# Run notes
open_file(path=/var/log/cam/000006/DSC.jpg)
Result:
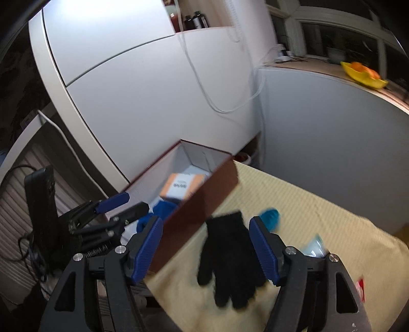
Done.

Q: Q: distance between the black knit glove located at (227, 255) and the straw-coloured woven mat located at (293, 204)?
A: 181 millimetres
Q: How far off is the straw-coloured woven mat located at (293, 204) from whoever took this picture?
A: 307 millimetres
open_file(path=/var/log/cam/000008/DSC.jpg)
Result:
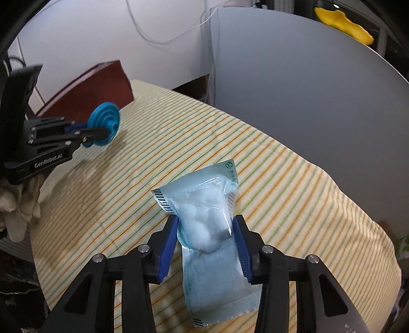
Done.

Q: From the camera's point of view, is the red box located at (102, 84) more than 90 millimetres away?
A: yes
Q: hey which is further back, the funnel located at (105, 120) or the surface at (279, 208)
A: the funnel located at (105, 120)
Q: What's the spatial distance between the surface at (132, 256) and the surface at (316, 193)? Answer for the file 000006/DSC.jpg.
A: 870 millimetres
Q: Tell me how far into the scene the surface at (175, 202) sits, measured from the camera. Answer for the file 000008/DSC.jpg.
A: 112 millimetres
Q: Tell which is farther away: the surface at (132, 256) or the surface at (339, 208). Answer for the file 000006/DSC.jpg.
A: the surface at (339, 208)
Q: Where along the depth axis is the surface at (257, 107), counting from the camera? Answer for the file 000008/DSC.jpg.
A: 544 millimetres
